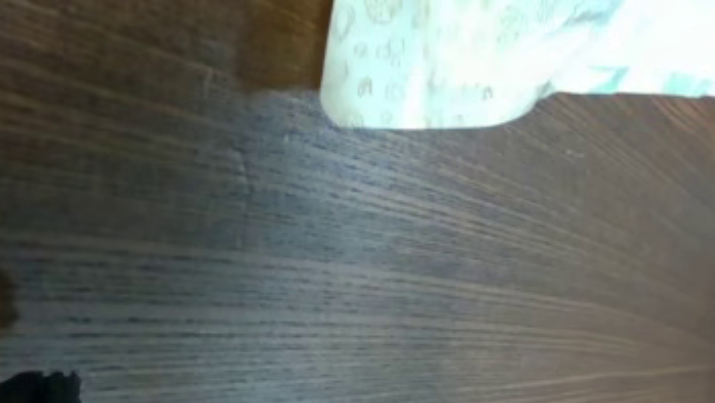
Operator: Of the spot at column 495, row 86 and the spot at column 82, row 48, which is a longer way from the camera?
Robot: the spot at column 495, row 86
Operator: Of the spot at column 121, row 166 and the spot at column 589, row 160, which is a longer way from the camera?
Robot: the spot at column 589, row 160
Operator: Of the spot at column 383, row 7 and the spot at column 23, row 309, which is a longer way from the camera?
Robot: the spot at column 383, row 7
Operator: Work out how far the spot at column 201, row 281 is from the camera's viewpoint.
Robot: 134mm
